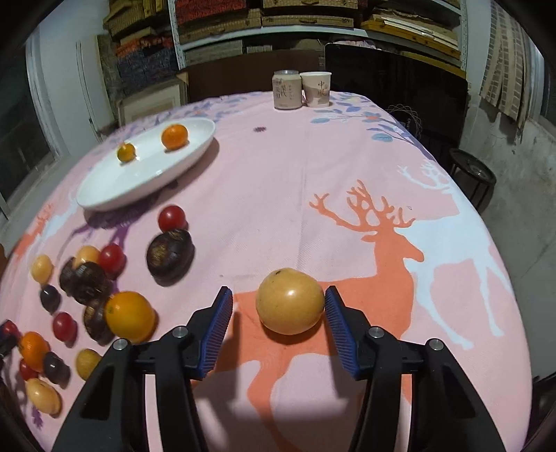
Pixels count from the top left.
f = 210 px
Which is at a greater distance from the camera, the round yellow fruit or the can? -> the can
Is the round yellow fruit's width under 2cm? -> no
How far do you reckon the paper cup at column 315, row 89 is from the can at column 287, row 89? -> roughly 6.4cm
